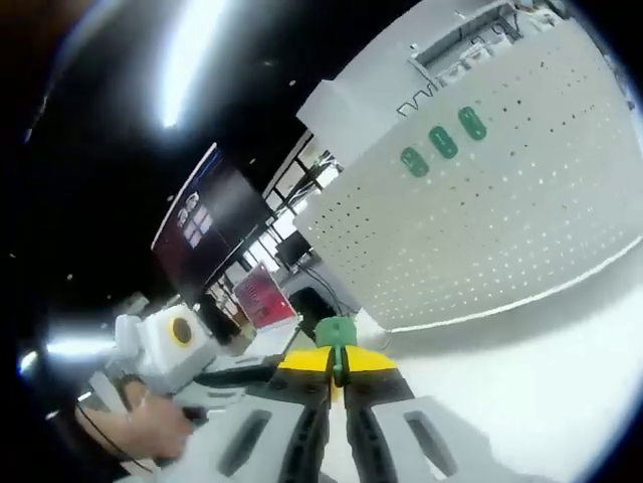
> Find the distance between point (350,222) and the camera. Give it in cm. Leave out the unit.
38.6
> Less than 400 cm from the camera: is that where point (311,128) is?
Yes
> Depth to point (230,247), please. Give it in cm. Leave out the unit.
64.8
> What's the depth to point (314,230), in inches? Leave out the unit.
17.6
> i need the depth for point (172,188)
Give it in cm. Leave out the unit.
230.1
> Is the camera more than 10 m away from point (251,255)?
No
